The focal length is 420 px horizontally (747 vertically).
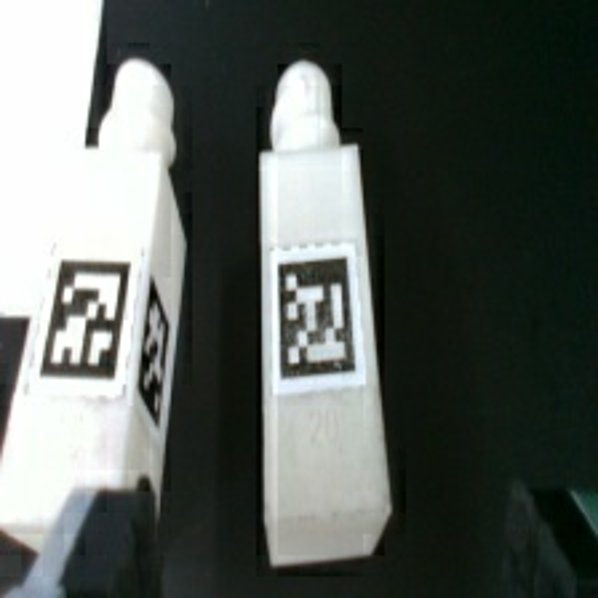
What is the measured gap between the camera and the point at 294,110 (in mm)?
145

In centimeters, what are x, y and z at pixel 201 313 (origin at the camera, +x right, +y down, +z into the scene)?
(-3.6, 0.4, 14.9)

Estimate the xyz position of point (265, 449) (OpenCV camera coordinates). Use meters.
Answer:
(-0.010, 0.022, 0.108)

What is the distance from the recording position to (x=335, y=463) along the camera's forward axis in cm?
10.6

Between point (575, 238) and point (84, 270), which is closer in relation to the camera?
point (84, 270)

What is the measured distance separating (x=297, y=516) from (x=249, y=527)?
0.03 m

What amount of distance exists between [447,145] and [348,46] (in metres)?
0.05

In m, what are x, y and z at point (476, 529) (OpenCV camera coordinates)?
(0.053, 0.041, 0.130)

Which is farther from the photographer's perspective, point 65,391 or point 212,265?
point 212,265

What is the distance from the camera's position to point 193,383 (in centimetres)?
14.2

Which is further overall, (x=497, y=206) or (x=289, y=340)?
(x=497, y=206)

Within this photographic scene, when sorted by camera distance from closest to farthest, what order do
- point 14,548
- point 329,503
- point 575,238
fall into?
point 329,503 < point 14,548 < point 575,238

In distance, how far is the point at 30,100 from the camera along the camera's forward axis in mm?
173

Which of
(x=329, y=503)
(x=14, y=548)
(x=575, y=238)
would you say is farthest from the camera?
(x=575, y=238)

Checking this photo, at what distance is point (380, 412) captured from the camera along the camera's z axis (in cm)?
11.1

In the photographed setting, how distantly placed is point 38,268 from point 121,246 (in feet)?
0.17

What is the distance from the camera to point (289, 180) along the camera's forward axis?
0.13 meters

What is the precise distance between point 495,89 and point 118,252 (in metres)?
0.15

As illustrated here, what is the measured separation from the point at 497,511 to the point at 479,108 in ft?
0.31

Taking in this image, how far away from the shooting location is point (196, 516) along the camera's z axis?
130 millimetres

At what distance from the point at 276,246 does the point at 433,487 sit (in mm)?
65

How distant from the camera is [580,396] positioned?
14.3cm

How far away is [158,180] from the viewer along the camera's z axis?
129 millimetres
